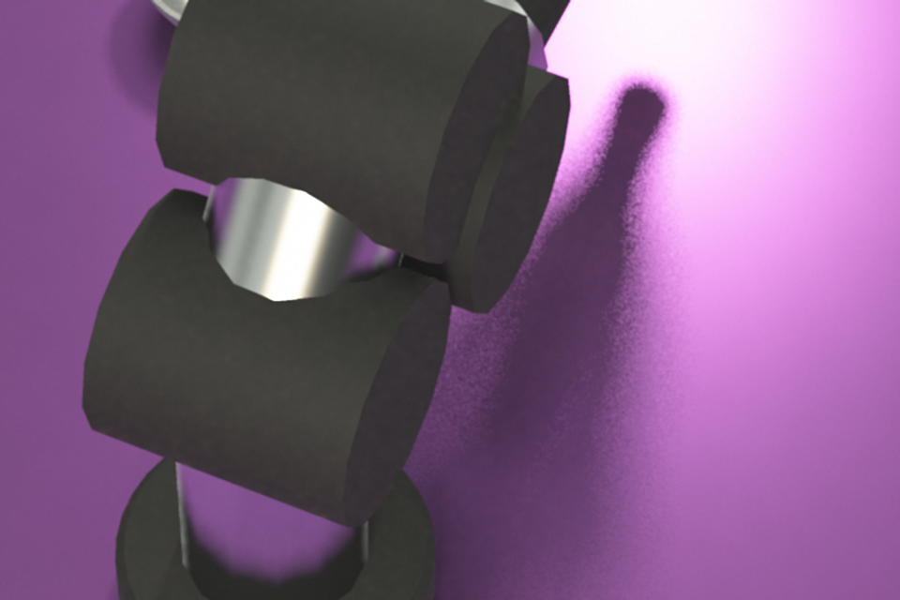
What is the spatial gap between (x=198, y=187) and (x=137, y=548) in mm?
231

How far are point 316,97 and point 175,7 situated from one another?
41.8 centimetres

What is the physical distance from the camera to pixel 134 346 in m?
1.423

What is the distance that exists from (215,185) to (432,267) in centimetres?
9.6

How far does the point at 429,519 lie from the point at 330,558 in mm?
74

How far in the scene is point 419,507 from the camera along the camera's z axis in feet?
5.190

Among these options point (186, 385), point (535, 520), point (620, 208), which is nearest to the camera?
point (186, 385)

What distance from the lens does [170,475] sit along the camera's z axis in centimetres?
159.0

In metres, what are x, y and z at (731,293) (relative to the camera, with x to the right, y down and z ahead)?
(0.131, -0.003, 1.701)

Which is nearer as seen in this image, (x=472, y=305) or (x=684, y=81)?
(x=472, y=305)

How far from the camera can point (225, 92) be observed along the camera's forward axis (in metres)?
1.396

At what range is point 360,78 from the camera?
4.534 feet

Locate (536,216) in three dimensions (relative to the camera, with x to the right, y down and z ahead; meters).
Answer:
(0.036, -0.035, 1.533)

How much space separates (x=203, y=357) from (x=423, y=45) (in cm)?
14.9

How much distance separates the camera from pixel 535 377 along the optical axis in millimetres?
1669

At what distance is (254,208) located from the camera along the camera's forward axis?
141.3 centimetres

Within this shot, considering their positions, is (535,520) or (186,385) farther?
(535,520)

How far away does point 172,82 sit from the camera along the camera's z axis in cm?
140.2

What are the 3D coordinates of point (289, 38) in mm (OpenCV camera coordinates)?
(-61, -99, 1390)

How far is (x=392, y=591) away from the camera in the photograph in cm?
155.6

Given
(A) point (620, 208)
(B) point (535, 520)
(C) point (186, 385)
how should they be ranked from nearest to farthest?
(C) point (186, 385) < (B) point (535, 520) < (A) point (620, 208)

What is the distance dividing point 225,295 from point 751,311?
0.358m

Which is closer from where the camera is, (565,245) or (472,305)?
(472,305)
